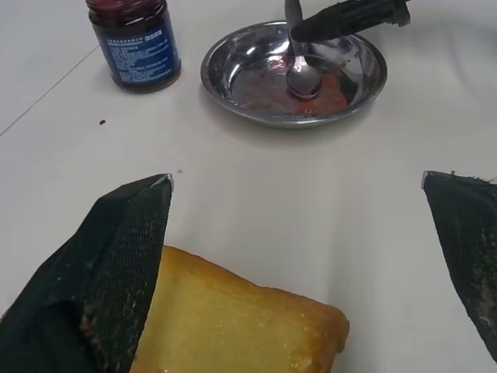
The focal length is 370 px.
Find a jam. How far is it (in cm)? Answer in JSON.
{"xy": [130, 18], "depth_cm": 25.1}
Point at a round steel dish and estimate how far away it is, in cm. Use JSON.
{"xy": [245, 67], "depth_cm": 30.7}
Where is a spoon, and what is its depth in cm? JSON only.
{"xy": [302, 78], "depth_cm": 29.6}
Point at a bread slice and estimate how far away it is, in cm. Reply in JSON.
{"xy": [214, 322], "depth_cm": 15.2}
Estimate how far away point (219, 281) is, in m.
0.164
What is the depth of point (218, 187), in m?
0.225
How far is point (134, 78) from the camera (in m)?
0.282
